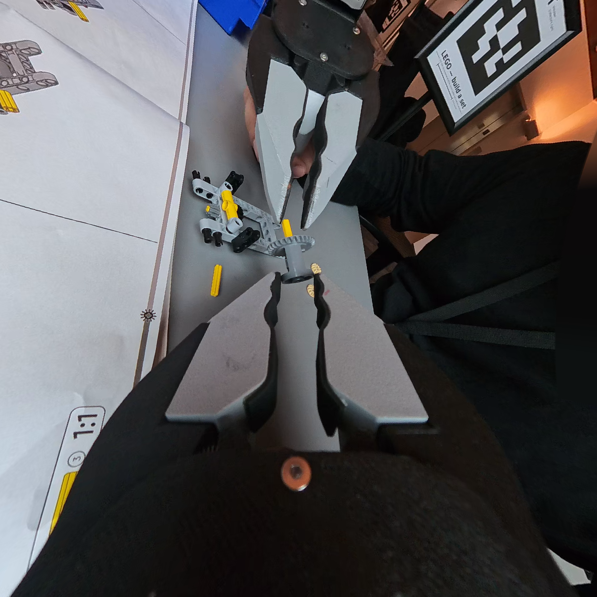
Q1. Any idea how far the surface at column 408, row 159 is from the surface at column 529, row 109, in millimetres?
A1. About 5610 mm, straight-line.

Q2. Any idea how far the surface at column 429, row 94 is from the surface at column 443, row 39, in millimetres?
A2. About 115 mm, straight-line.

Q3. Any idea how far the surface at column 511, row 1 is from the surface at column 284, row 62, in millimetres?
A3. About 821 mm, straight-line.

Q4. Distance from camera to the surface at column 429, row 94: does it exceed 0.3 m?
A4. Yes.

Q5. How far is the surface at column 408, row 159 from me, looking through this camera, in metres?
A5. Its depth is about 0.407 m.

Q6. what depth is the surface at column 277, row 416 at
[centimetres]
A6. Estimated at 16.0 cm.

